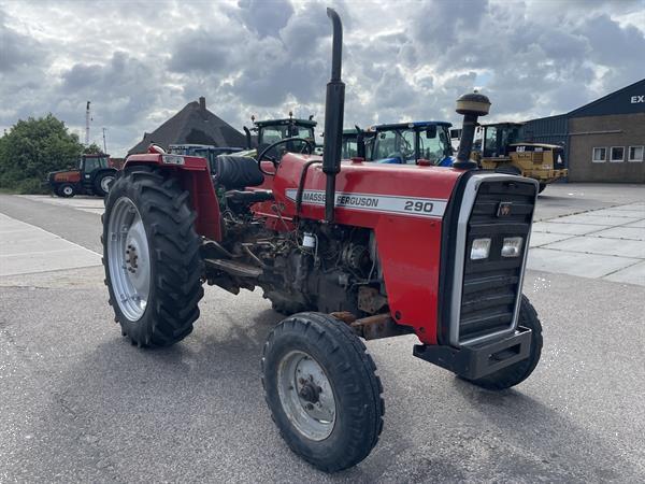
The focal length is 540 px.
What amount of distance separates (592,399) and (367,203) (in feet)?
6.20

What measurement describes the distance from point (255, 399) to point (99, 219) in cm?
1183

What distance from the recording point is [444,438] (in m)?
2.88

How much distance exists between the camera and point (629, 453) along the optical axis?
2750 mm

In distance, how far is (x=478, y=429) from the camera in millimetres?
2982

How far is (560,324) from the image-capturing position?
4.88 metres

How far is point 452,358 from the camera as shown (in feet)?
8.41

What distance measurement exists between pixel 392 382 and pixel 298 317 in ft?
3.88

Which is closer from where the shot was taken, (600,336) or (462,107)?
(462,107)

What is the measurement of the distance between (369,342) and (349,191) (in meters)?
1.67

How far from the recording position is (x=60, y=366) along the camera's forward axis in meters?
3.79

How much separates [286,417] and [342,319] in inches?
22.4

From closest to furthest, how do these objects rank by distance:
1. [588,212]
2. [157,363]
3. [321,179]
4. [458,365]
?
[458,365]
[321,179]
[157,363]
[588,212]

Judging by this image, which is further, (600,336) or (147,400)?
(600,336)

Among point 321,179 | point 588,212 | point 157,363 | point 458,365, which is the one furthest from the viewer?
point 588,212

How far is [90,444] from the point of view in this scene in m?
2.76

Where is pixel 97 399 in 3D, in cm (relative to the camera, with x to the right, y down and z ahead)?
(-136, 95, 328)

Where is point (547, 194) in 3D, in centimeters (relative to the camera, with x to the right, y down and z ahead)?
(873, -185, 2103)

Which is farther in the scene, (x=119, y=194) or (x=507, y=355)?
(x=119, y=194)

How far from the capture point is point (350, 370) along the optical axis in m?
2.43

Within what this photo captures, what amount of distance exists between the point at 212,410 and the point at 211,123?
34.9m

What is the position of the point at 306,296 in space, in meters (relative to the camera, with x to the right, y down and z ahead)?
(-0.10, 0.36, 3.56)

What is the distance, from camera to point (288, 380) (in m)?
2.83
